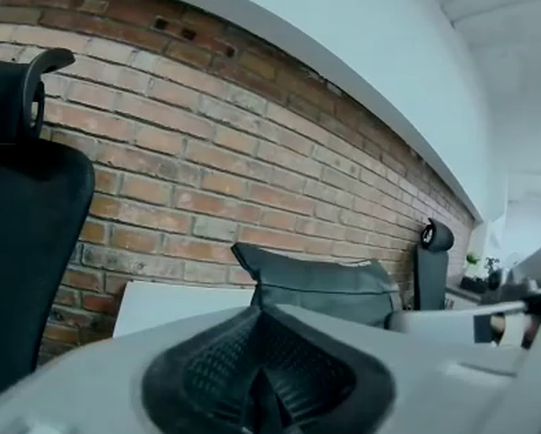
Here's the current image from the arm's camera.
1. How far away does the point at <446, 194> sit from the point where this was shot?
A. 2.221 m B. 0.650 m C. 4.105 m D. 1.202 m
D
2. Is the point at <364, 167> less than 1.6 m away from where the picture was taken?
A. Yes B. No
A
